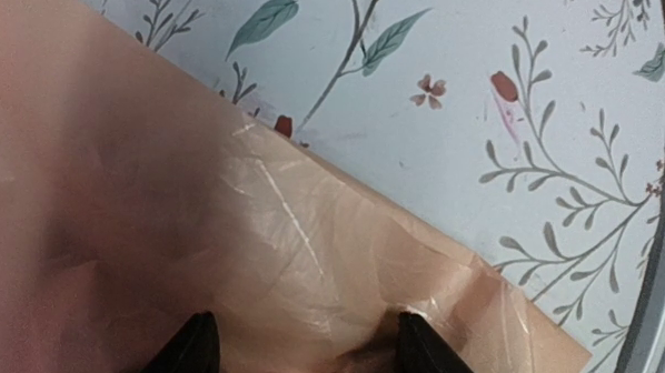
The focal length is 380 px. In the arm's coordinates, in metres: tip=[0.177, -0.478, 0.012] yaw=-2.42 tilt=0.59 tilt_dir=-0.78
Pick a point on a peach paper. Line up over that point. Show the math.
Peach paper: at (125, 204)
Going straight down, the gripper lands at: (307, 332)
Error right in the image ≈ -0.047 m
Error up in the image ≈ 0.035 m
Image right, in the arm's axes = (cos(yaw), sin(yaw)) = (cos(-2.42), sin(-2.42)) = (-0.751, -0.661)
Image up, in the arm's axes = (-sin(yaw), cos(yaw)) = (0.661, -0.751)
Move = error right * image right + error up * image up = -0.047 * (-0.751, -0.661) + 0.035 * (0.661, -0.751) = (0.058, 0.005) m
Goal = tip + move = (0.177, -0.478) + (0.058, 0.005) = (0.235, -0.473) m
Length of the move = sqrt(0.058^2 + 0.005^2) = 0.058 m
Lined up before moving (within 0.02 m)? 0.058 >= 0.02, so no
